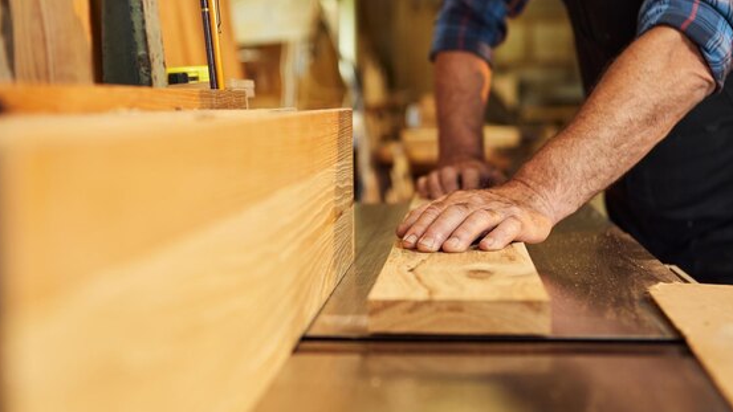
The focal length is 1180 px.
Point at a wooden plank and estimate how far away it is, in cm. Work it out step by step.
Location: (459, 293)
Opposite edges: (370, 293), (546, 294)
Apparent size = √((546 − 370)² + (294 − 293)²) = 176 px
True size ≈ 14.0 cm
Distance from the camera = focal length × true size / apparent size = 1180 × 14.0 / 176 = 93.9 cm
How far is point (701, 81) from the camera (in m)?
1.275
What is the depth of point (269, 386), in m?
0.869
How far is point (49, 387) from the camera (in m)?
0.651
